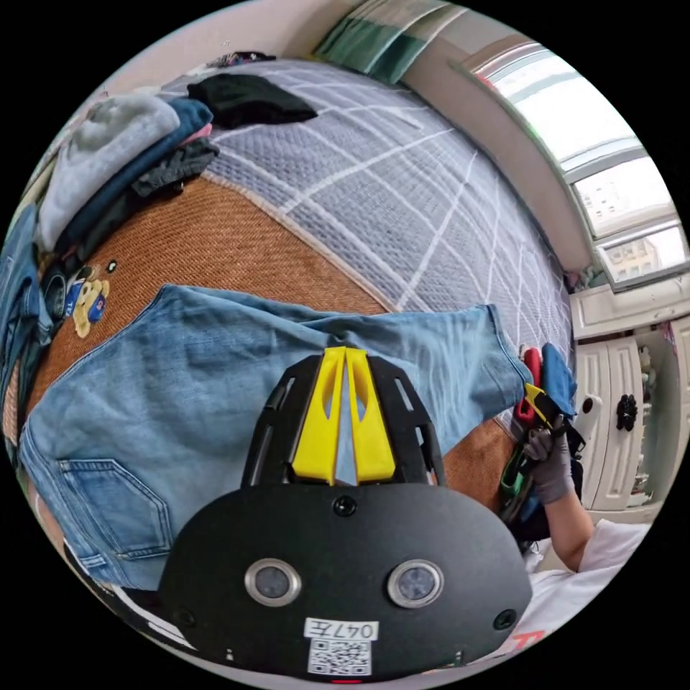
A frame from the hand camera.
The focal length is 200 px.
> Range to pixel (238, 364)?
Pixel (238, 364) sits about 0.275 m away.
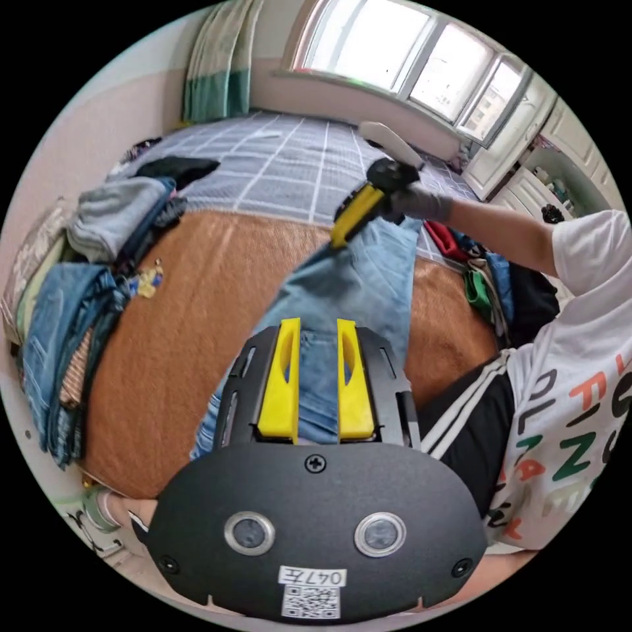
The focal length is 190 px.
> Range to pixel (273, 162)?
Pixel (273, 162) sits about 0.808 m away.
